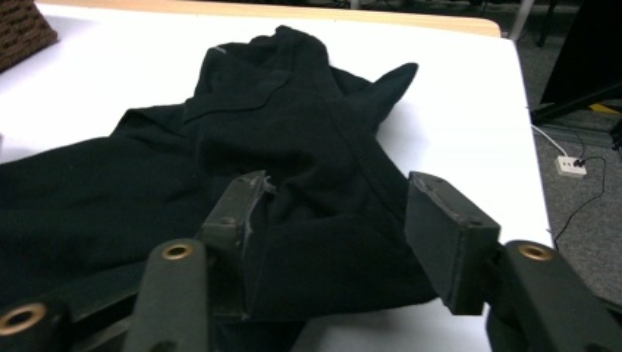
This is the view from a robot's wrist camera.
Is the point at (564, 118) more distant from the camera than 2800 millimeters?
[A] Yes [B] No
B
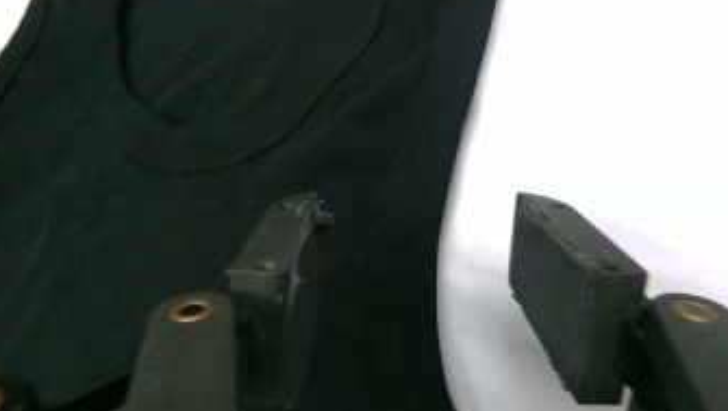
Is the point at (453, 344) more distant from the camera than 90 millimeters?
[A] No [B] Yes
B
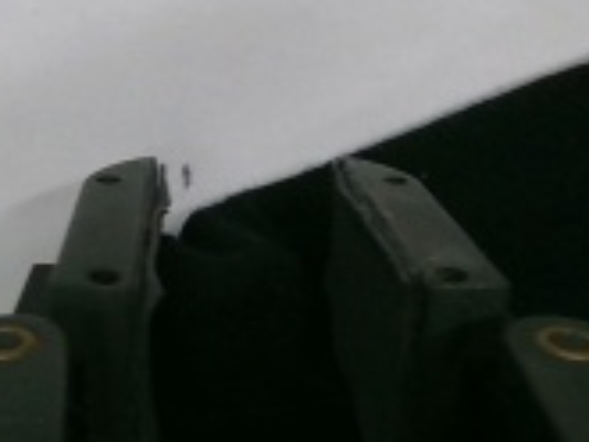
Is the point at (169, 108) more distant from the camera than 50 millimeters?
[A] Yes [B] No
A
